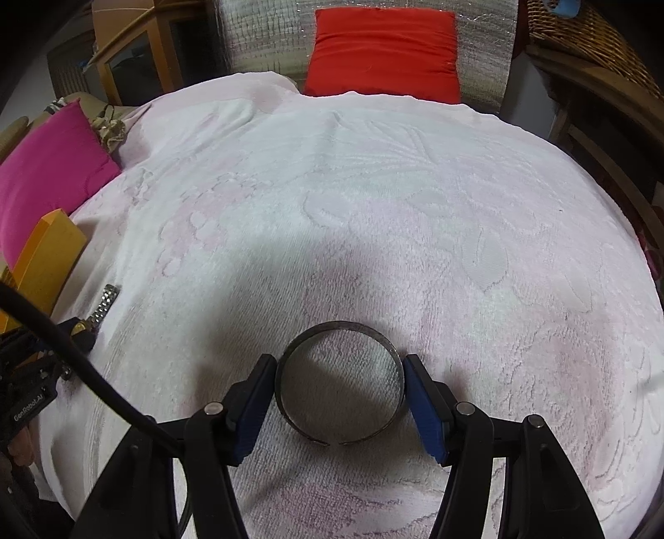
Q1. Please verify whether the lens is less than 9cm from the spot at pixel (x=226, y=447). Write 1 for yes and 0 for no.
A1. 1

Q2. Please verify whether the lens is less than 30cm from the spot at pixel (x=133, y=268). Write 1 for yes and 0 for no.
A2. 1

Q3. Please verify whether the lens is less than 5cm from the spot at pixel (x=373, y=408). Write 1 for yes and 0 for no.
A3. 0

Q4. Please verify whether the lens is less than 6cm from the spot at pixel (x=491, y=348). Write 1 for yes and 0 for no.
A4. 0

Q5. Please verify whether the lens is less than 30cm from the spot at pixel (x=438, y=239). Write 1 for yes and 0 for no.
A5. 1

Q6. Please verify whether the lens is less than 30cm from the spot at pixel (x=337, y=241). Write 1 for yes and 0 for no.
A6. 1

